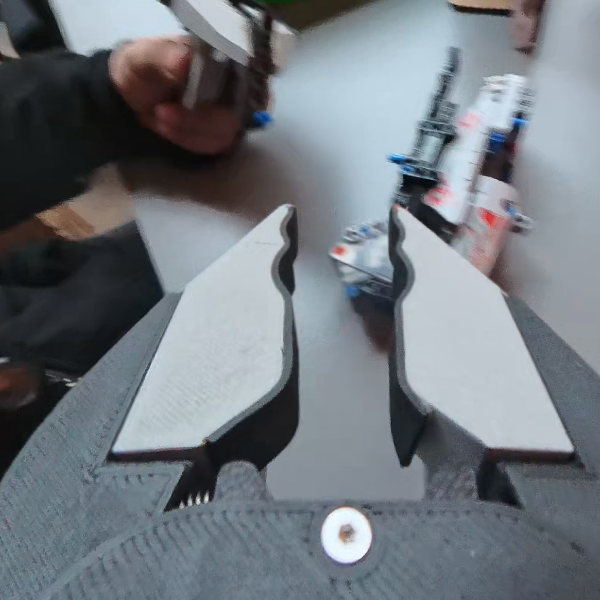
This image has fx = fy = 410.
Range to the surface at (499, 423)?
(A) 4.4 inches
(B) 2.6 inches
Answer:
B
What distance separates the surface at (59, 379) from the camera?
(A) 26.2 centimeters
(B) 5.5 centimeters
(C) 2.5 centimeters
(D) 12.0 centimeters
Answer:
A
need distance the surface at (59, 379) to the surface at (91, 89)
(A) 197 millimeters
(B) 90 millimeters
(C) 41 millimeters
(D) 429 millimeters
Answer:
A
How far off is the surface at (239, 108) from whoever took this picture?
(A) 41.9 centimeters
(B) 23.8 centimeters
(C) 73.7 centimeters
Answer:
B
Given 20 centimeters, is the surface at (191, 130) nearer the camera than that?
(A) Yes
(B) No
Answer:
B
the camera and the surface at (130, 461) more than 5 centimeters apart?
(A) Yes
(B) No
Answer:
A
